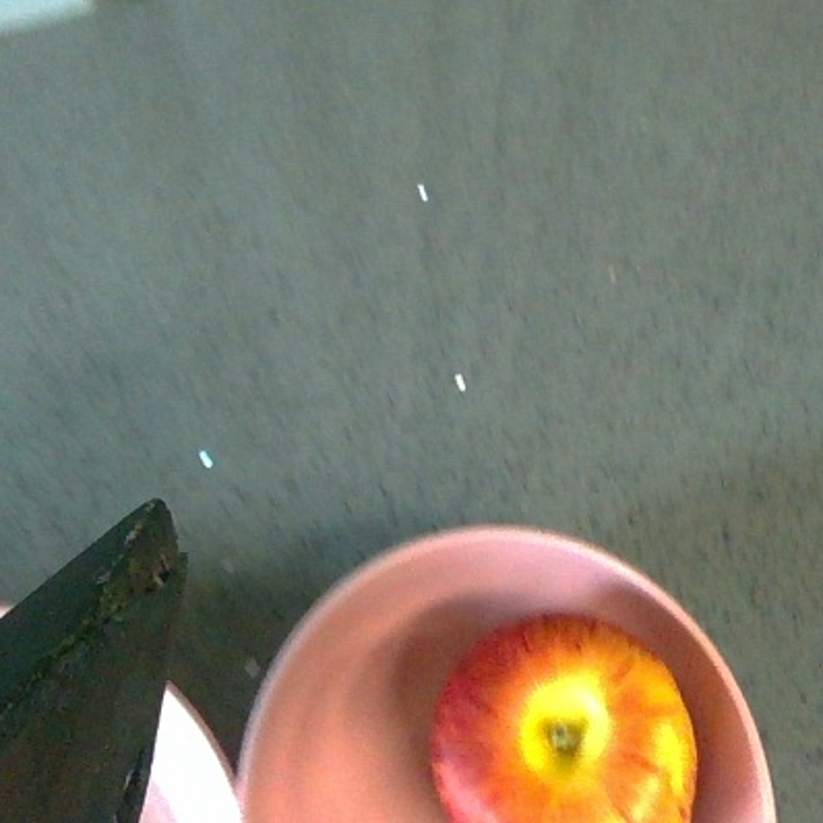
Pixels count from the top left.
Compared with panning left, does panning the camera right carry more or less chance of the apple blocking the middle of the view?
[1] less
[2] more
[2]
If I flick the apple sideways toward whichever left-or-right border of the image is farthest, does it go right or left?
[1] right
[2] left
[2]
